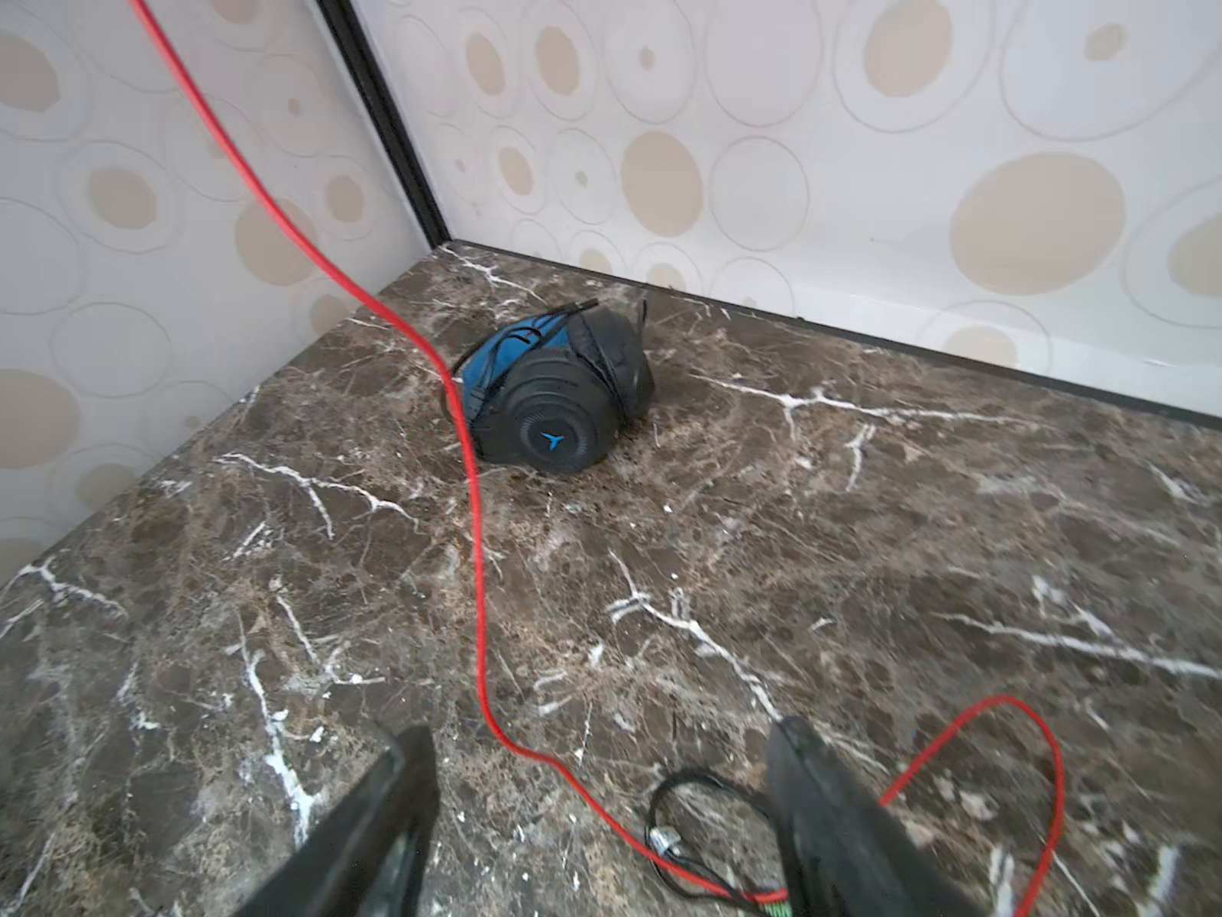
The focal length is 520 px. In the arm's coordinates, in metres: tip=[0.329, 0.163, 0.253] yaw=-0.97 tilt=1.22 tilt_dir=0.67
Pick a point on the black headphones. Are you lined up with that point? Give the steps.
Black headphones: pixel (557, 383)
Where the gripper would land if lowered straight down: (690, 880)
Error right in the picture: about -0.062 m
Error up in the picture: about 0.278 m
Picture right, in the arm's axes = (cos(yaw), sin(yaw)) = (cos(-0.97), sin(-0.97)) = (0.565, -0.825)
Picture up, in the arm's axes = (-sin(yaw), cos(yaw)) = (0.825, 0.565)
Move = error right * picture right + error up * picture up = -0.062 * (0.565, -0.825) + 0.278 * (0.825, 0.565) = (0.194, 0.208) m
New position = tip + move = (0.329, 0.163) + (0.194, 0.208) = (0.523, 0.371) m
Distance to move = sqrt(0.194^2 + 0.208^2) = 0.284 m
Lined up (within 0.02 m)? 0.284 >= 0.02, so no
